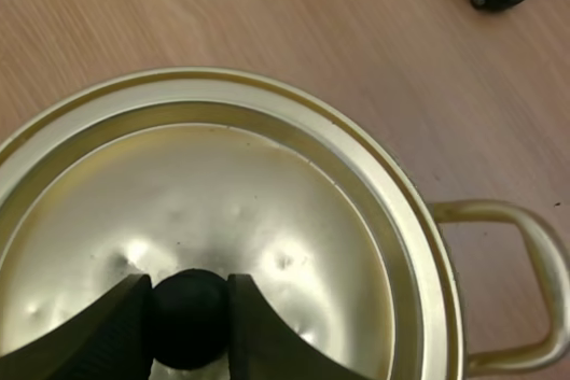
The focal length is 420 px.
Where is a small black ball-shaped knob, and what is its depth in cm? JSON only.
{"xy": [190, 323], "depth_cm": 11.4}
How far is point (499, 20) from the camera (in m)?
0.242
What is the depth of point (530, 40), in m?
0.239
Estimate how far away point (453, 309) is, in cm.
13.4
